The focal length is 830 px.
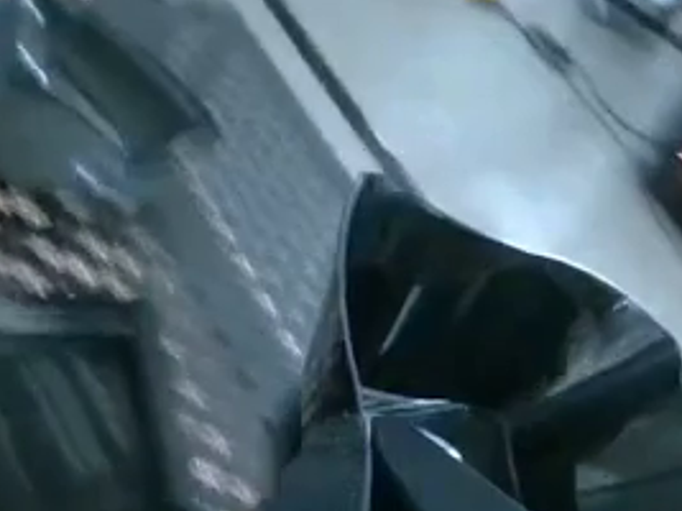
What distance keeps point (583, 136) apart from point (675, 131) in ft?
0.897

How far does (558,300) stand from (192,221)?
156 millimetres

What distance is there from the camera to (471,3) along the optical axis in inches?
117.25

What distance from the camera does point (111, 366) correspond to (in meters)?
0.220

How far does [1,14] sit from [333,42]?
2.188m

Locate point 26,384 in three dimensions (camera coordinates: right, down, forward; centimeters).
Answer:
(-7.9, 3.2, 20.5)

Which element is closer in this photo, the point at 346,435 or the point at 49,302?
the point at 346,435

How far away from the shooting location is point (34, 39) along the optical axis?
26.3 cm

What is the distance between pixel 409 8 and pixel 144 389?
2.663m

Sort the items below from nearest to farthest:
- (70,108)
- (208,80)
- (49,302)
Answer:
(49,302) → (70,108) → (208,80)

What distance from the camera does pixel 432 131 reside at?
2304 mm

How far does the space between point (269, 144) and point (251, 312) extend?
0.088 meters

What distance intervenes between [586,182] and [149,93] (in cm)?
236.6

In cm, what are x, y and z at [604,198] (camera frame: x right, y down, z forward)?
(76.3, -16.3, 249.0)

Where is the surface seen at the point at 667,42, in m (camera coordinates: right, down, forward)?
(1.325, -0.861, 3.524)

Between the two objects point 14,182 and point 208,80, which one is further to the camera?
point 208,80

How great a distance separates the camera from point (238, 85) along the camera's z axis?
0.342 m

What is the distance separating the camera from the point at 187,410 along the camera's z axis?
224 millimetres

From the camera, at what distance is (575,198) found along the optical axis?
7.914ft

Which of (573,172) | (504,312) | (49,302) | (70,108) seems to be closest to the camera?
(504,312)

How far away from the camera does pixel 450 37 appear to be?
2.748 m

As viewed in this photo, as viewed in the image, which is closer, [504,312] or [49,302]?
[504,312]

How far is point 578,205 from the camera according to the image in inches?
93.94
